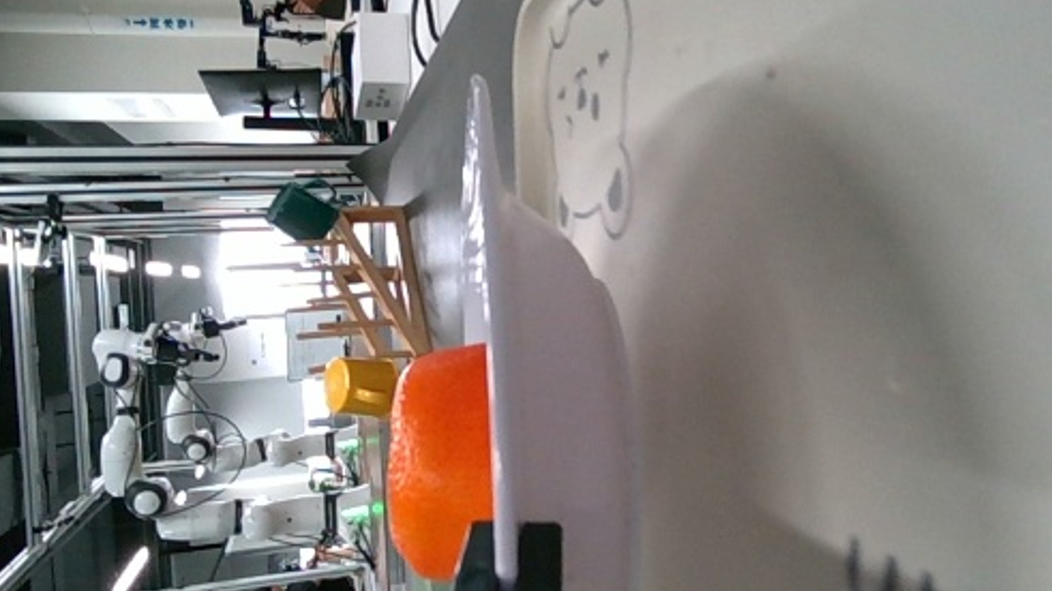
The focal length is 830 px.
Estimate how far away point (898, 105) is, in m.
0.149
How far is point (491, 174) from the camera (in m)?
0.190
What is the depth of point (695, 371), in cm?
23.6
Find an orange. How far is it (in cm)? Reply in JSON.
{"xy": [440, 491], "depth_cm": 19.5}
